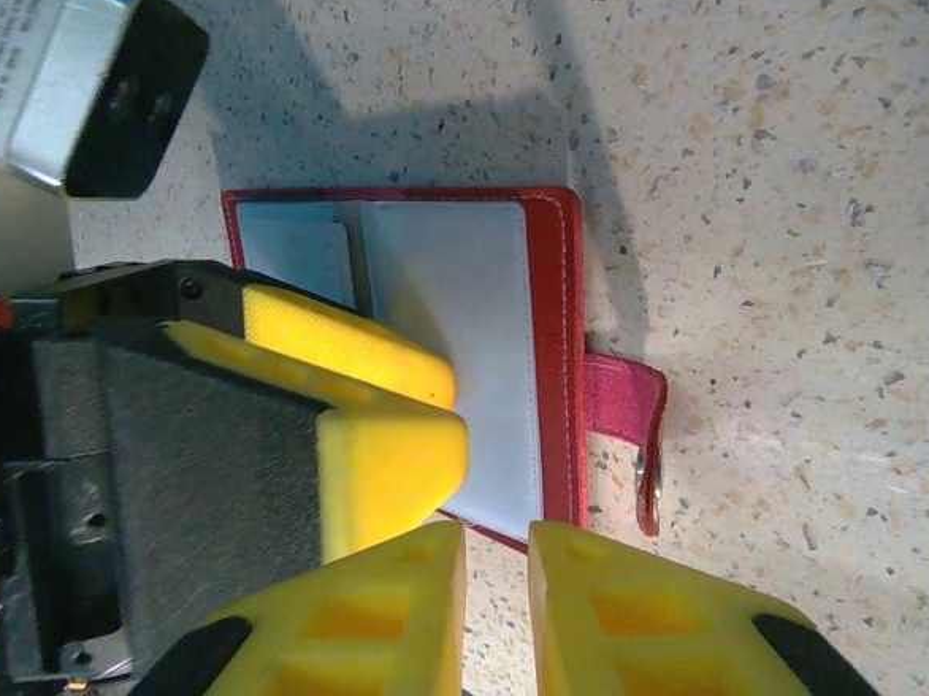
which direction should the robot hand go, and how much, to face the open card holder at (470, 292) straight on left 6 mm / up 6 mm
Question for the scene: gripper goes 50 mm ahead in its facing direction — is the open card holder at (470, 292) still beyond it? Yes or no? yes
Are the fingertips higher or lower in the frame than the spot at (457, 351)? lower
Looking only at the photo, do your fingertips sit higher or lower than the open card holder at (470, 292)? lower
